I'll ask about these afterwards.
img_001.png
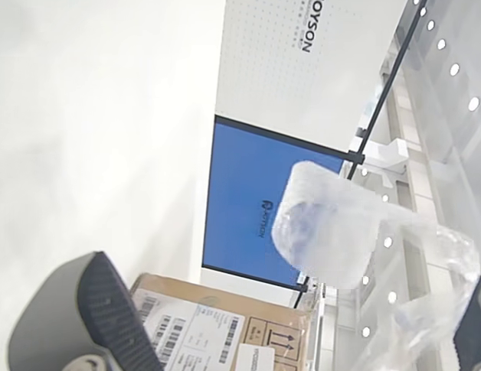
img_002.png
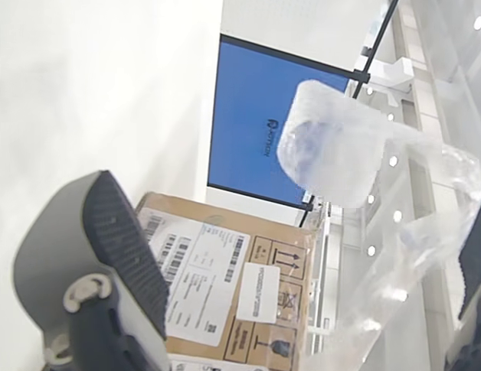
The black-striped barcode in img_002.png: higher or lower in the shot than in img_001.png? Higher.
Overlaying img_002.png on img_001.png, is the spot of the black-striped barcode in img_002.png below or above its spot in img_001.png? Above.
